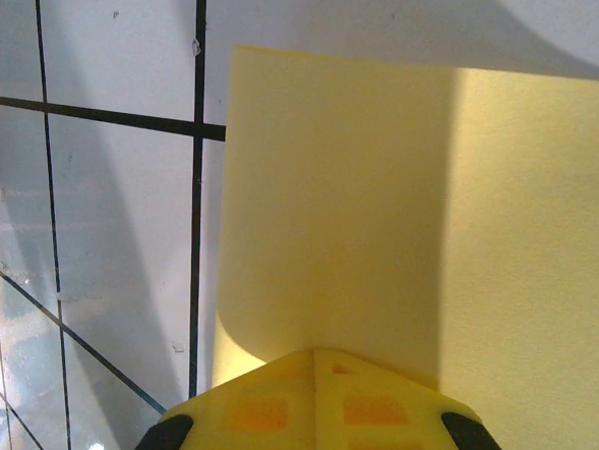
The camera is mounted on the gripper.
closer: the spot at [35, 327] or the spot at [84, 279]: the spot at [84, 279]
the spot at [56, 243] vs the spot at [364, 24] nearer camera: the spot at [364, 24]
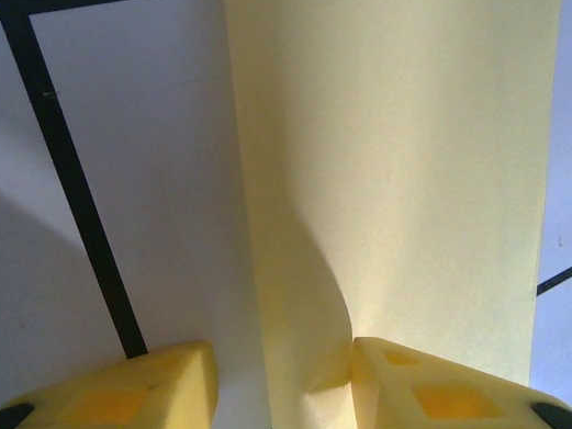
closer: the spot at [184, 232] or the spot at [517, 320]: the spot at [184, 232]
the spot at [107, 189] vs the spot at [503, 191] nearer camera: the spot at [107, 189]
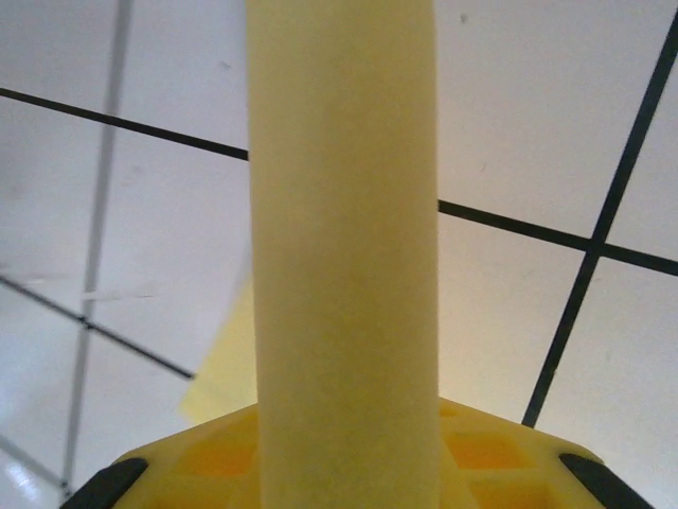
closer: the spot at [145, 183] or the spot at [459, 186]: the spot at [459, 186]
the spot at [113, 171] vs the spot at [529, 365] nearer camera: the spot at [529, 365]
